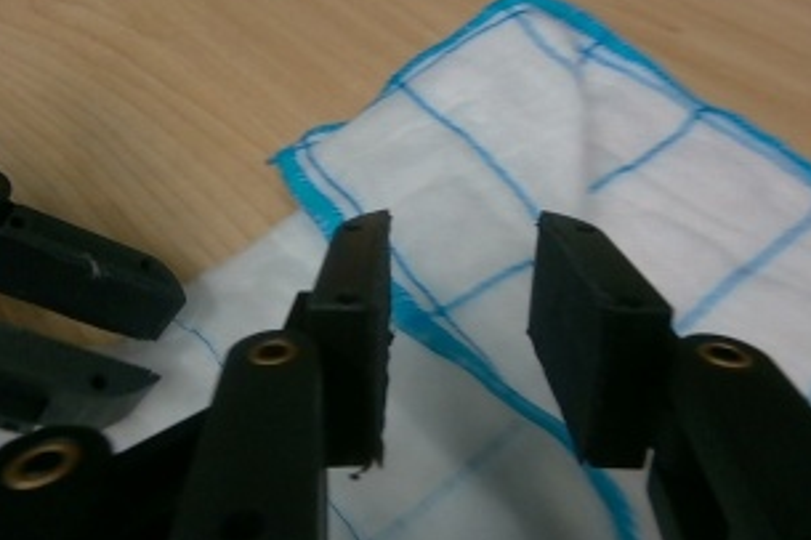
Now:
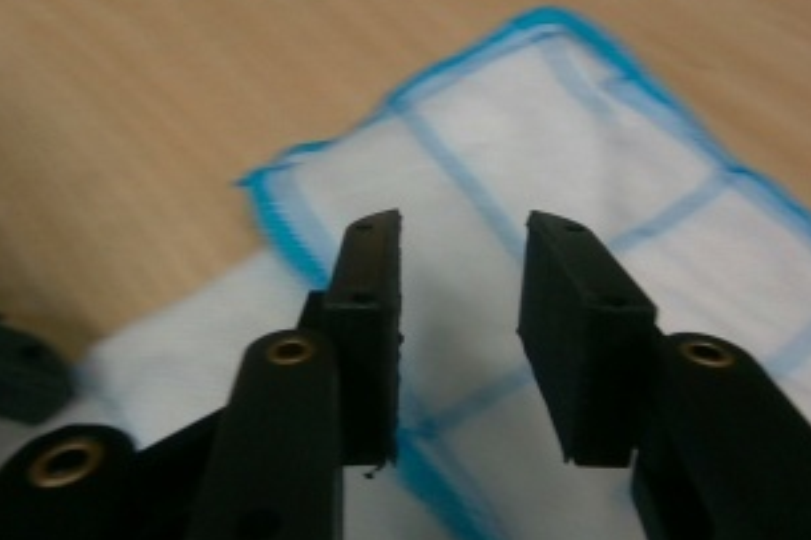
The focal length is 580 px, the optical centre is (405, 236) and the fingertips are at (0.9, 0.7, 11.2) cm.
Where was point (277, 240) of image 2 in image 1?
[306, 202]
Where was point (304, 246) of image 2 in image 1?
[328, 202]
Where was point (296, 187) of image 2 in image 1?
[319, 159]
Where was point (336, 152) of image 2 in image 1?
[350, 128]
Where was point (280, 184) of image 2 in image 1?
[305, 158]
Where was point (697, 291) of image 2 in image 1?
[674, 212]
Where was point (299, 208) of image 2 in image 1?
[321, 175]
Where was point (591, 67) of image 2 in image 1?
[565, 37]
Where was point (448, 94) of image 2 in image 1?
[439, 69]
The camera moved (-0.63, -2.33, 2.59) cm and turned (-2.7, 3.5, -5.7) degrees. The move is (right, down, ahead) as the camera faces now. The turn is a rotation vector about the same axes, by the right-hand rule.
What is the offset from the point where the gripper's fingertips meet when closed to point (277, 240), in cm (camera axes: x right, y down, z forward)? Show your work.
Match in image 1: (306, 202)
Lens distortion: small
Corrected for the turn = (306, 202) rotated by (2.7, -3.5, 5.7) degrees = (274, 162)
Shift in y = 162 − 240 = -78 px
Pixels from centre = 162 − 236 = -74 px
Depth = (focal length × move down − pixels from centre × move ahead) / shift = (580 × (-2.33) − (-74) × 2.59) / (-78) = (-1351.4 − (-191.66)) / (-78) = -1159.74 / (-78) = 14.9 cm
Right of the camera = (x − centre x) × depth / focal length = (277 − 405) × 14.9 / 580 = -3.3 cm
Down from the camera = (y − centre y) × depth / focal length = (240 − 236) × 14.9 / 580 = 0.1 cm
From the fingertips = (right, down, depth) − fingertips = (-3.3, 0.1, 14.9) − (0.9, 0.7, 11.2) = (-4.2, -0.6, 3.7) cm
If I closed now, would that point be between the fingertips? no
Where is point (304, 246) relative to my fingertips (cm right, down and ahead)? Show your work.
Match in image 1: (328, 202)
Lens distortion: small
Corrected for the turn = (328, 202) rotated by (2.7, -3.5, 5.7) degrees = (296, 165)
Shift in y = 165 − 246 = -81 px
Pixels from centre = 165 − 236 = -71 px
Depth = (focal length × move down − pixels from centre × move ahead) / shift = (580 × (-2.33) − (-71) × 2.59) / (-81) = (-1351.4 − (-183.89)) / (-81) = -1167.51 / (-81) = 14.4 cm
Right of the camera = (x − centre x) × depth / focal length = (304 − 405) × 14.4 / 580 = -2.5 cm
Down from the camera = (y − centre y) × depth / focal length = (246 − 236) × 14.4 / 580 = 0.2 cm
From the fingertips = (right, down, depth) − fingertips = (-2.5, 0.2, 14.4) − (0.9, 0.7, 11.2) = (-3.4, -0.5, 3.2) cm
If I closed now, would that point be between the fingertips? no
